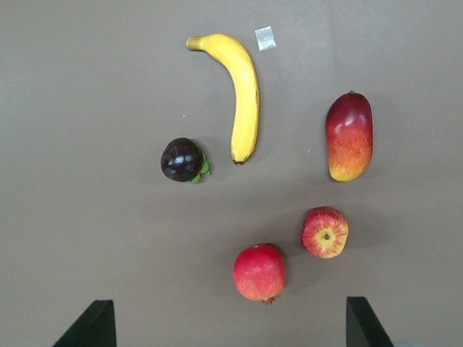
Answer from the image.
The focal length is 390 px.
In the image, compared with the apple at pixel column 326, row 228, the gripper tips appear lower.
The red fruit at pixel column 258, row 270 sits 39cm from the gripper's fingertips.
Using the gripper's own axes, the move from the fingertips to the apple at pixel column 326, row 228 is 10cm right, 6cm down and 36cm forward.
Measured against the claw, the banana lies left.
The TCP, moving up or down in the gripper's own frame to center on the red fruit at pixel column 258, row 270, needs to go 13cm down.
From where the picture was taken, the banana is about 53cm away.
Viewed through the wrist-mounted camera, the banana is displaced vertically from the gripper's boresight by 17cm up.
